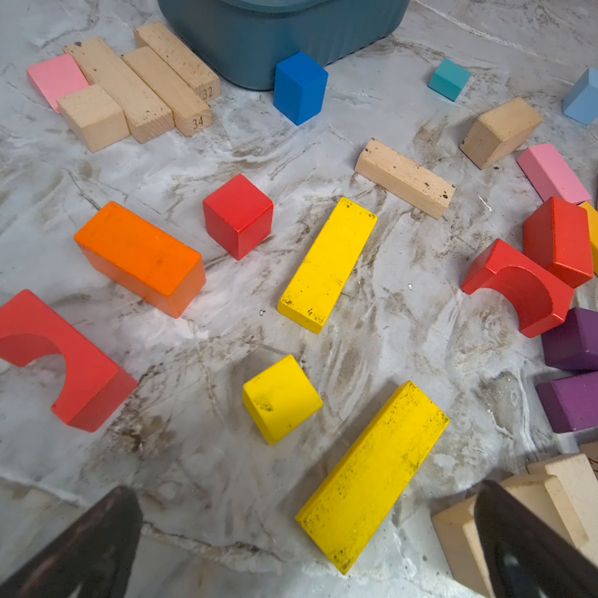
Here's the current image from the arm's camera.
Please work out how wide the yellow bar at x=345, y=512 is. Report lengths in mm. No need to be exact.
31 mm
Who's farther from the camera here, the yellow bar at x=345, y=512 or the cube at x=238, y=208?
the cube
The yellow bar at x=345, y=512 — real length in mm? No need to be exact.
85 mm
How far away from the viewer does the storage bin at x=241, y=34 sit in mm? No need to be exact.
225 mm
